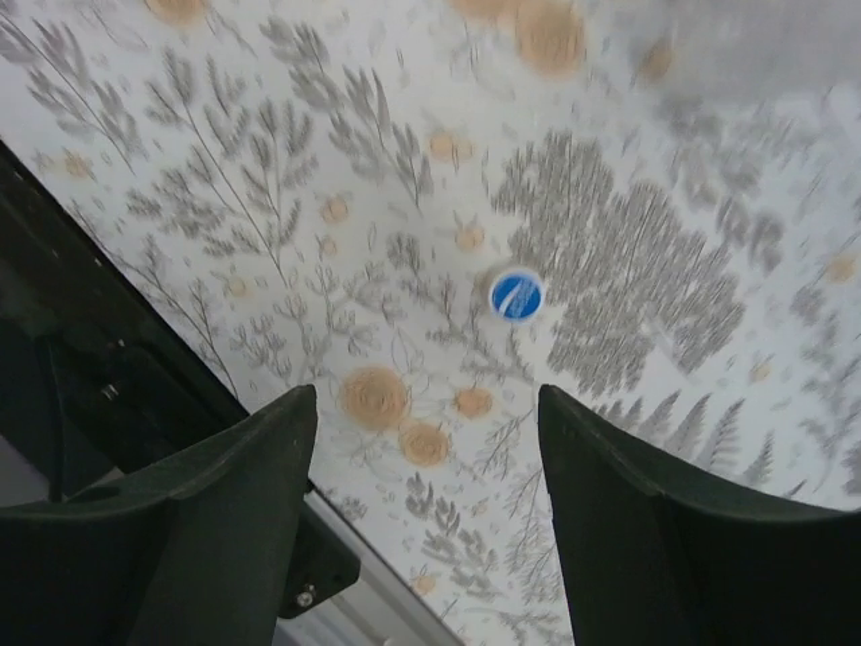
[request] How much do the fingers need to go left or right to get in line with the blue label at x=515, y=296?
[reply] right by 1.7 inches
[request] So how far away from us is the blue label at x=515, y=296 in this picture?
[reply] 10.4 inches
